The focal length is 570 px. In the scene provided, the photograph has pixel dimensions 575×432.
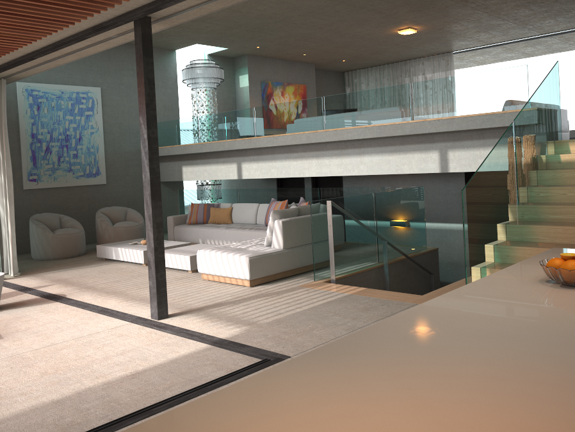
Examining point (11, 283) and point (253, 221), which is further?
point (253, 221)

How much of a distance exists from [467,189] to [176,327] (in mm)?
2992

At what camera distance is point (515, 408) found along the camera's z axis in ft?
4.06

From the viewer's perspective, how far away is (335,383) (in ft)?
4.68

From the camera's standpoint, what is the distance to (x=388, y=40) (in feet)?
43.9

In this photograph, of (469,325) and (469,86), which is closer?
(469,325)

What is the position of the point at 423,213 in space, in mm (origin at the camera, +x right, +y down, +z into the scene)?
(2126, -39, 8857)

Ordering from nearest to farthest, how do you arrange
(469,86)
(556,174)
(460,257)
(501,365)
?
(501,365) < (556,174) < (469,86) < (460,257)

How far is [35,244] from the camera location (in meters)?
9.93

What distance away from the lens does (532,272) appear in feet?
8.44

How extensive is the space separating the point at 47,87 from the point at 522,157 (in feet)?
29.5

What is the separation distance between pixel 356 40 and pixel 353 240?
7.32 metres

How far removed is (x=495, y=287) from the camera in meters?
2.32

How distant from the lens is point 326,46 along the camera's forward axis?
45.1 feet

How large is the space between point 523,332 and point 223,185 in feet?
41.2

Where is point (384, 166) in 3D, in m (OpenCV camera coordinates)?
(1.51, -0.76, 8.77)

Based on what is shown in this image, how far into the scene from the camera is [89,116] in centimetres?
1172

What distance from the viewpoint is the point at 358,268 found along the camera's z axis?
7.63 metres

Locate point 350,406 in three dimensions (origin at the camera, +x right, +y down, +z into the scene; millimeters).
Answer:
(140, 422, 1293)

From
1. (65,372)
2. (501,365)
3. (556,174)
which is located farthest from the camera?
(556,174)

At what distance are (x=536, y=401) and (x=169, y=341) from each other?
4071 mm

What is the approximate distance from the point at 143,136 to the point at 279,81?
33.3 feet

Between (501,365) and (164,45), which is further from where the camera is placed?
(164,45)
